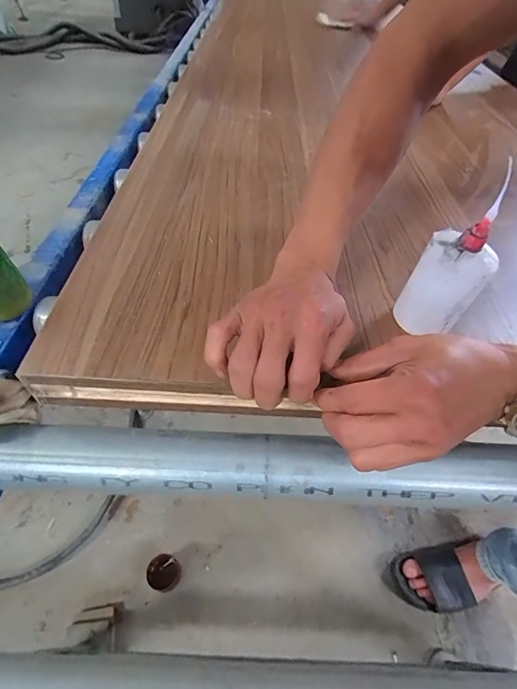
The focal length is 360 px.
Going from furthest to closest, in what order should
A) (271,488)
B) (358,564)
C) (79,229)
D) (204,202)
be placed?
1. (358,564)
2. (79,229)
3. (204,202)
4. (271,488)

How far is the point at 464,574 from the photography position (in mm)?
743

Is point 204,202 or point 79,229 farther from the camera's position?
point 79,229

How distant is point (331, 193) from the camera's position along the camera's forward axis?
1.077ft

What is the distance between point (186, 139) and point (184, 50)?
2.878 feet

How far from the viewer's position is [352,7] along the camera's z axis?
1707mm

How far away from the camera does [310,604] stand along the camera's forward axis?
29.63 inches

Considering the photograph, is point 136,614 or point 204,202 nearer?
point 204,202

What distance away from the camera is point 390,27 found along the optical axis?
1.043ft

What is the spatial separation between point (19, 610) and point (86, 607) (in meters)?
0.131

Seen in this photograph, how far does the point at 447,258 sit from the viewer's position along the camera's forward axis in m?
0.273

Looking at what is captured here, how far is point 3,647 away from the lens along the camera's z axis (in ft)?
2.246

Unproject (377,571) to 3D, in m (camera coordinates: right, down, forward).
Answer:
(0.260, 0.493, 0.795)

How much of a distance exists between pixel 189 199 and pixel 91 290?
199mm

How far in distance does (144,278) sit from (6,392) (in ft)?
0.575

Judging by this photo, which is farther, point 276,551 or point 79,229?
point 276,551

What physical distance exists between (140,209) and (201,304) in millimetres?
190

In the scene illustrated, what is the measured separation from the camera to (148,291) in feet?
1.181

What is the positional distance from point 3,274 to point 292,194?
36.6cm

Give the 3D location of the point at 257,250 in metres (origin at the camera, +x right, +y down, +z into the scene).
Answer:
(-0.002, -0.110, 0.413)

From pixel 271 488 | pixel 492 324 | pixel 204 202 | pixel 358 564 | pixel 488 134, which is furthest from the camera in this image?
pixel 358 564

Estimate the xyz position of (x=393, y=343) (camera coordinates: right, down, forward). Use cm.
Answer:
(10.4, -0.2, 27.8)

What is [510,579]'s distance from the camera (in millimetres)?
690
